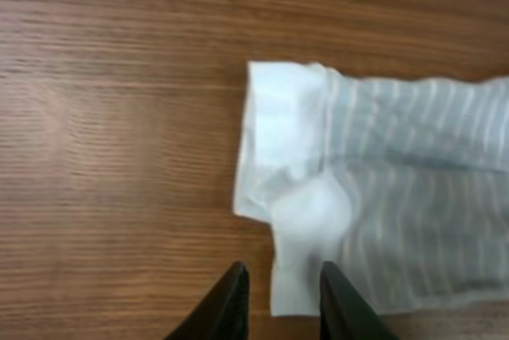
Prompt: For the pale striped garment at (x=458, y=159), what's the left/right correction for the gripper (centimeters)? Roughly is fine.
Response: 9 right

Prompt: Forward gap along the tool axis between gripper tips and the pale striped garment (centimeters)? Roughly is fine.
Response: 7

